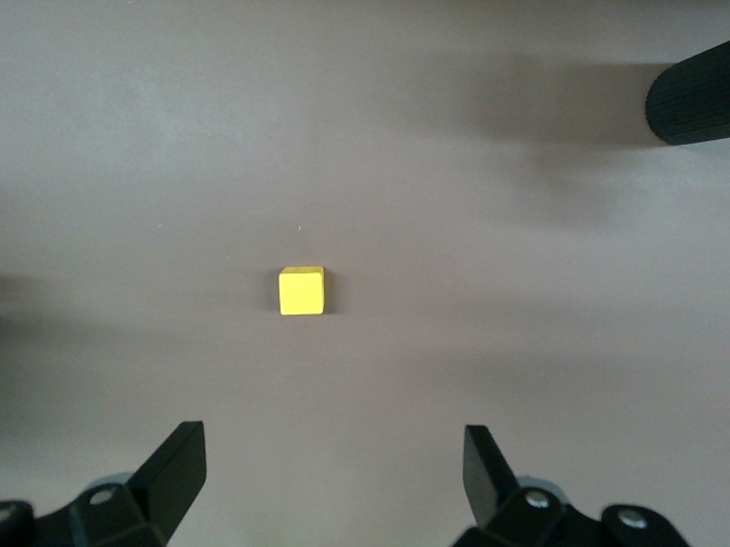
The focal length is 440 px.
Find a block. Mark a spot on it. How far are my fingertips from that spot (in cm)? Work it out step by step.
Where the fingertips would meet: pixel (338, 435), depth ≈ 16.4 cm
Block: pixel (302, 290), depth ≈ 51.4 cm
Forward = object depth - fingertip depth = 51.4 - 16.4 = 35.0 cm
Right of the fingertips ≈ -6.5 cm
Down from the fingertips ≈ -4.3 cm
Distance = √(forward² + right² + down²) = √(35.0² + (-6.5)² + (-4.3)²) = 35.9 cm
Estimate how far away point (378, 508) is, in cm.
62.7
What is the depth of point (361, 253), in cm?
55.9
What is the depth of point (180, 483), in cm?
13.1
